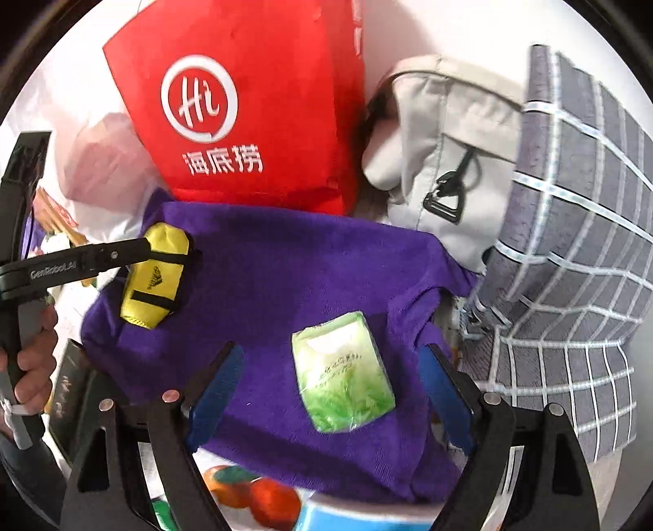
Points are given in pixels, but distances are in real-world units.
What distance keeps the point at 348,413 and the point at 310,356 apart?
0.05 metres

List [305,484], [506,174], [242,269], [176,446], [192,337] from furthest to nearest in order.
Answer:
[242,269] → [192,337] → [506,174] → [305,484] → [176,446]

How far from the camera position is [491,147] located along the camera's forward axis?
0.13 m

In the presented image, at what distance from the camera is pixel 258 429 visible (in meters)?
0.15

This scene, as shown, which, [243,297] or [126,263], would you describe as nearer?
[126,263]

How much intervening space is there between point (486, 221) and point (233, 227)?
9.30 inches

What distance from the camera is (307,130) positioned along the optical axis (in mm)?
162

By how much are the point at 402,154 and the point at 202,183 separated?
0.20m

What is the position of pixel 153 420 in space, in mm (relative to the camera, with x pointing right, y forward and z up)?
(-53, 51, -42)

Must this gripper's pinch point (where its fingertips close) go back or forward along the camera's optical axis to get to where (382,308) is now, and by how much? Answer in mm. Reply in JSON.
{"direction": "forward", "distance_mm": 70}

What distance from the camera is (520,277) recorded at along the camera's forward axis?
0.12 metres

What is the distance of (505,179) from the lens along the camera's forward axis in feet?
0.45

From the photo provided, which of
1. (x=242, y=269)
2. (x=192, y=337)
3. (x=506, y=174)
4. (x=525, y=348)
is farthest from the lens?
(x=242, y=269)

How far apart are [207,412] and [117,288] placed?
0.24 m

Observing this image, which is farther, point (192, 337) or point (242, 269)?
point (242, 269)

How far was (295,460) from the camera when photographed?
0.429ft

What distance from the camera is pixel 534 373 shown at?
0.475ft

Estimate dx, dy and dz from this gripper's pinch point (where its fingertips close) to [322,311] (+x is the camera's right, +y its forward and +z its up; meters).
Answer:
(-0.009, 0.077, 0.009)

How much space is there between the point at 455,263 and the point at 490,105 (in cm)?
12.9

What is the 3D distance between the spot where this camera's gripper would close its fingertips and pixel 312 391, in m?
0.05

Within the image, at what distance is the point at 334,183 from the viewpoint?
0.661 ft

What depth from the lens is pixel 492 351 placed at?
0.466 ft

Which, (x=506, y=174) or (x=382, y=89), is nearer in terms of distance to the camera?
(x=506, y=174)

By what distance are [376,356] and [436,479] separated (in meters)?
0.09

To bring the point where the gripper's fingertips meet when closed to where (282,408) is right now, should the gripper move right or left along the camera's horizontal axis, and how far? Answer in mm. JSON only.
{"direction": "left", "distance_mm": 37}

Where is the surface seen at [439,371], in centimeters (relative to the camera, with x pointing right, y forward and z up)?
(4.1, 8.6, -3.6)

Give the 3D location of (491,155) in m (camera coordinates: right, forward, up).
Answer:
(0.111, 0.134, 0.085)
